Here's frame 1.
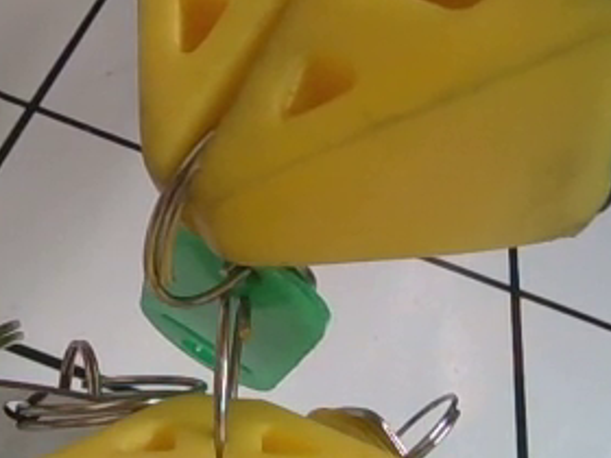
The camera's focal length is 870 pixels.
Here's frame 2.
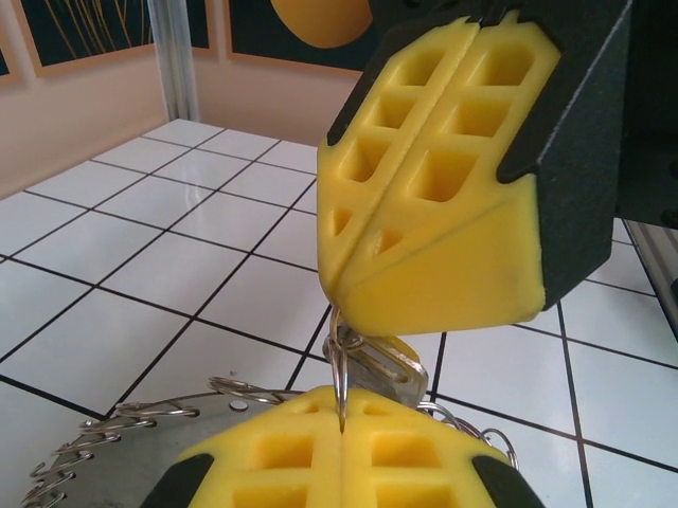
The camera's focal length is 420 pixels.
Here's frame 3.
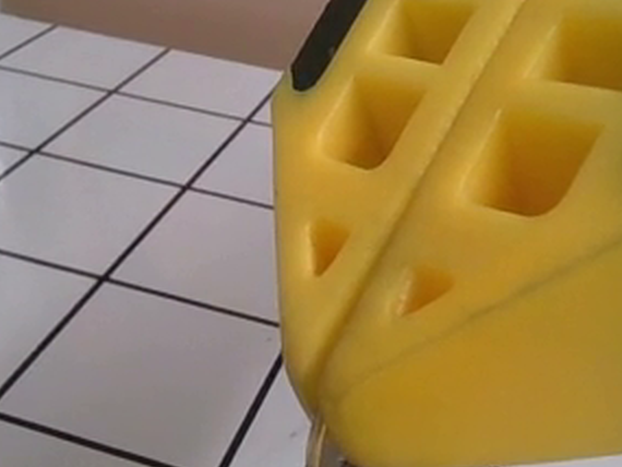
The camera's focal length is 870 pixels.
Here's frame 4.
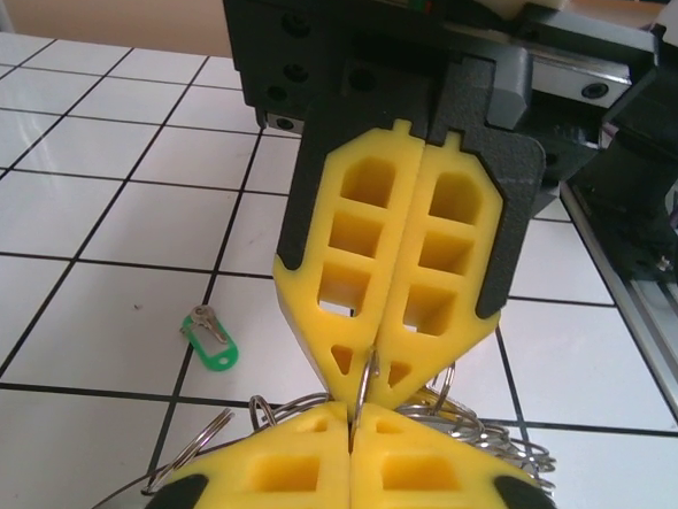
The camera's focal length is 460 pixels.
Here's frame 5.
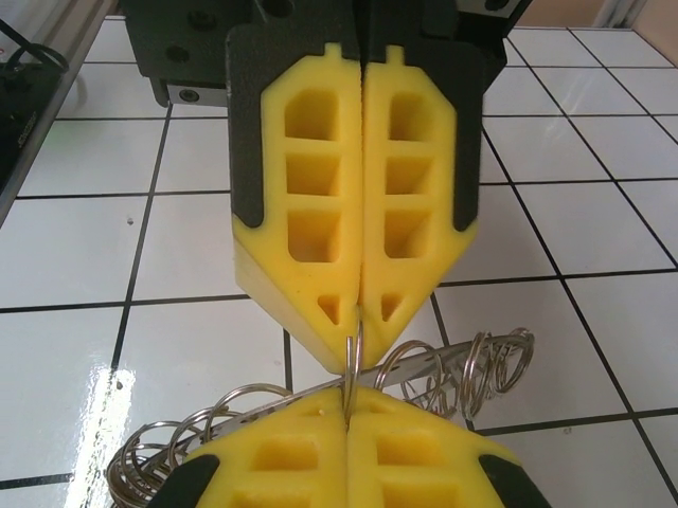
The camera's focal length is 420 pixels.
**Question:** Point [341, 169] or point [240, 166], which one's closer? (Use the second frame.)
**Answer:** point [341, 169]

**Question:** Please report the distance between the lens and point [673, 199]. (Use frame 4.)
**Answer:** 42.0 cm

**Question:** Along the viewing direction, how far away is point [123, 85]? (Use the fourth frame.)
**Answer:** 52.5 cm

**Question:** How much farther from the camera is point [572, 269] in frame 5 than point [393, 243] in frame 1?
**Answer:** 23.0 cm

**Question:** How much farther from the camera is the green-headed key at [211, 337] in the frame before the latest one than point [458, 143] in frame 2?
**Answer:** 21.0 cm

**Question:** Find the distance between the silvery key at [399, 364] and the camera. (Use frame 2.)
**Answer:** 10.0 cm

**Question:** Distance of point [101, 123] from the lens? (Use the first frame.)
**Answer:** 32.9 cm

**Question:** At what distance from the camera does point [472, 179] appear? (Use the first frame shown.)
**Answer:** 7.3 cm

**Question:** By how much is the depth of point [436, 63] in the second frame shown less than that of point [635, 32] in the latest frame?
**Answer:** 49.0 cm

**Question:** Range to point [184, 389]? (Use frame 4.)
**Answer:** 26.0 cm

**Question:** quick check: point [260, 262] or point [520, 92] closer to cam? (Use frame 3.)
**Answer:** point [520, 92]

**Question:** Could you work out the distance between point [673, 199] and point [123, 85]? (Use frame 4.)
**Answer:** 59.0 cm

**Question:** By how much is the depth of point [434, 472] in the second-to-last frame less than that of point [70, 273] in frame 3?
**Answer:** 35.4 cm

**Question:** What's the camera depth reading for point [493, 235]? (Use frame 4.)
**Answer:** 10.0 cm

